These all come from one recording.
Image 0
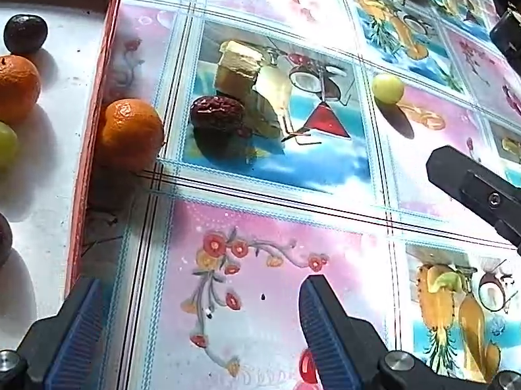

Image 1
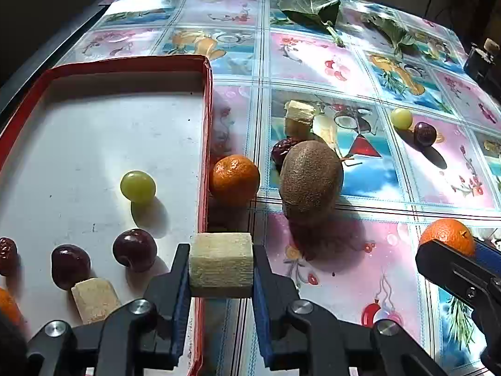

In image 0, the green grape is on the right.
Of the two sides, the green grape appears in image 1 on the left.
